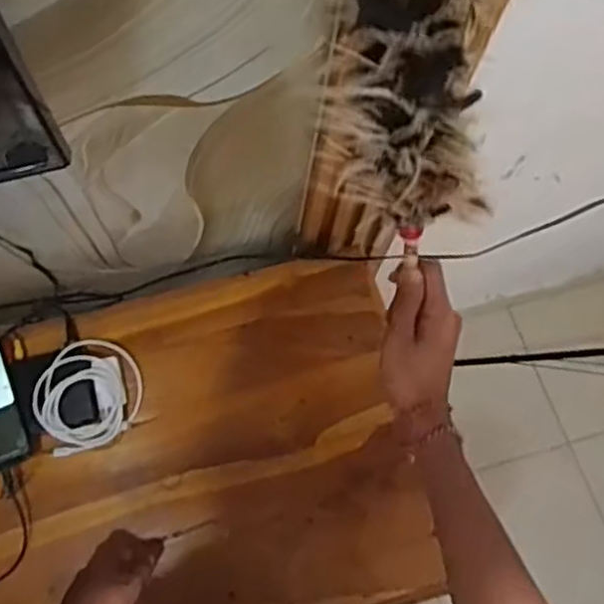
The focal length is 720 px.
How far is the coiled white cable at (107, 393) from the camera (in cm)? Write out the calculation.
Endpoints: (84, 339), (84, 452)
Actual span: about 14.1 cm
Span in the image = 452 - 339 = 113 px
Distance from the camera = focal length * actual span / span in the image = 720 * 14.1 / 113 = 89.8 cm
